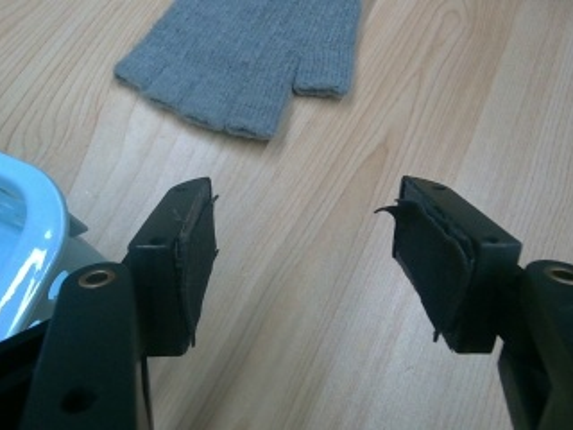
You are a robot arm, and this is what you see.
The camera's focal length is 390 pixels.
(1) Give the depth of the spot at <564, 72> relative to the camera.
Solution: 22.1 cm
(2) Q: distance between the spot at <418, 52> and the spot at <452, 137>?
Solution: 5.6 cm
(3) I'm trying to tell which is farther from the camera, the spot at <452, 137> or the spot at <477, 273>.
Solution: The spot at <452, 137>
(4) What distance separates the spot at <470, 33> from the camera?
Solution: 22.7 cm
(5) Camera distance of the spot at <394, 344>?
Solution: 16.3 cm
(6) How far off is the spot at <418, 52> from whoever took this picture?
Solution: 22.0 cm
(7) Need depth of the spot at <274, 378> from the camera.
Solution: 15.5 cm
